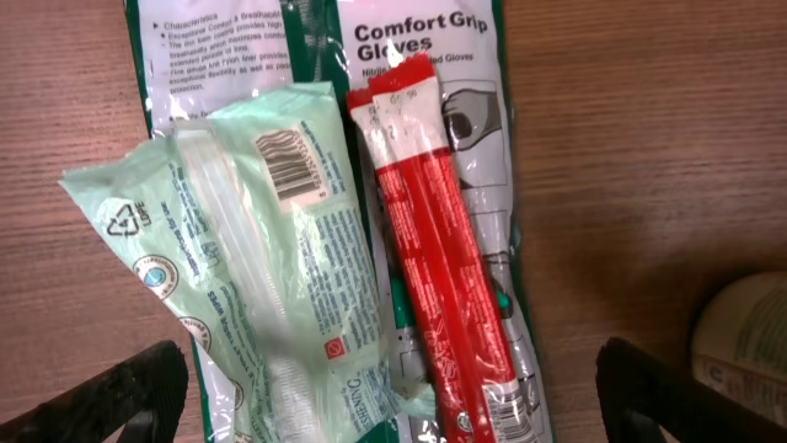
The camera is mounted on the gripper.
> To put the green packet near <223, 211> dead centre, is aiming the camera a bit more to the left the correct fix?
yes
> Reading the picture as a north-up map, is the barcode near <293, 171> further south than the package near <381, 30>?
yes
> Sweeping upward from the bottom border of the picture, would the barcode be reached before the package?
yes
